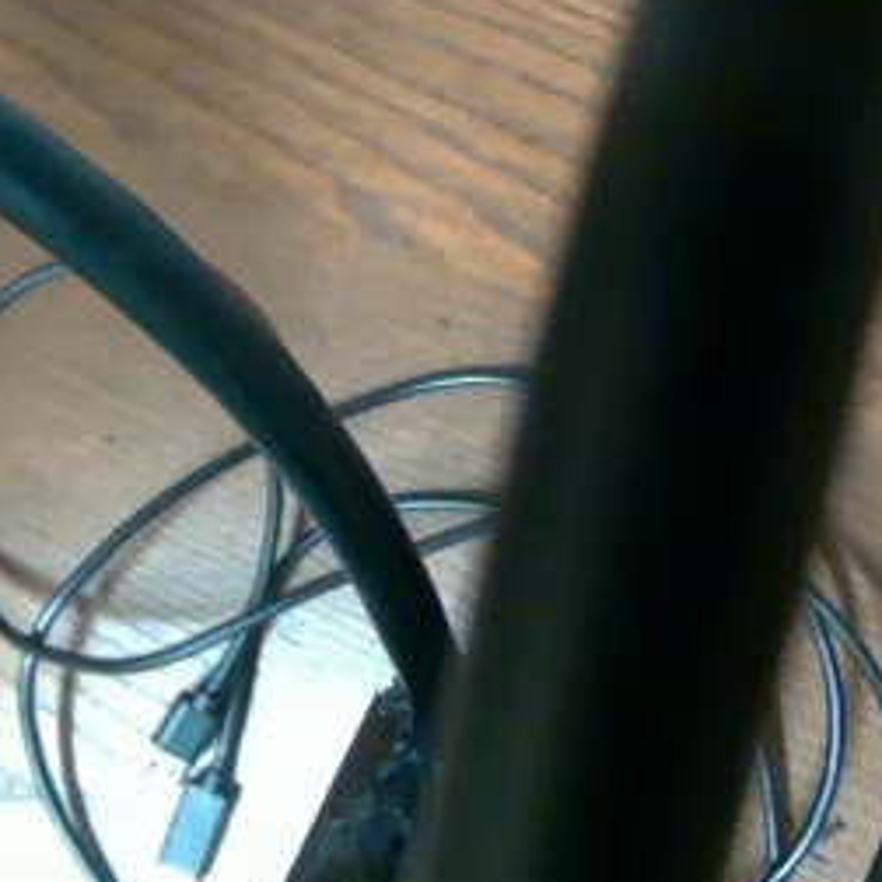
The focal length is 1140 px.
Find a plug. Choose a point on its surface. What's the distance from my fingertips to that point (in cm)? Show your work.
Where the fingertips would meet: pixel (431, 800), depth ≈ 9.5 cm
Plug: pixel (208, 792), depth ≈ 33.4 cm
Ahead = object depth − fingertip depth = 33.4 − 9.5 = 23.9 cm
Right of the fingertips ≈ -6.6 cm
Down from the fingertips ≈ 8.6 cm
Total distance = √(ahead² + right² + down²) = √(23.9² + (-6.6)² + 8.6²) = 26.2 cm
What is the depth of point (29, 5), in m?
0.380
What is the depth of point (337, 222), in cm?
35.2
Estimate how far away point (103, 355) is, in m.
0.360
